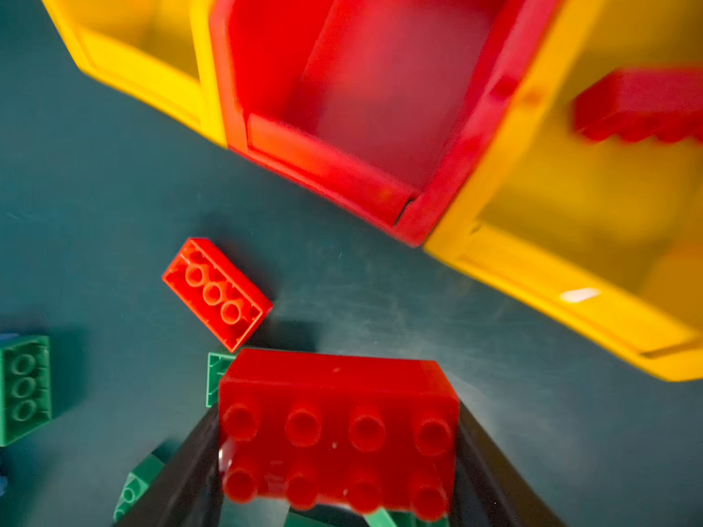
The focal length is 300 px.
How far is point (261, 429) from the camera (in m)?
0.078
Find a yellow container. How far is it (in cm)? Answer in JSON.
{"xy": [609, 231], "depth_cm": 16.0}
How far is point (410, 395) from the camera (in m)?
0.076
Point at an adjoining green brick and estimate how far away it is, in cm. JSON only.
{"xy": [15, 364], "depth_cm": 21.5}
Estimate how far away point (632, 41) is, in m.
0.157
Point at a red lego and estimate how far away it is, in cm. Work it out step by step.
Location: (339, 430)
Endpoints: (220, 425), (454, 442)
Span in the image = sqrt((454 - 220)^2 + (442 - 425)^2) = 235 px
True span ≈ 5.9 cm
Depth = focal length * true span / span in the image = 300 * 5.9 / 235 = 7.5 cm
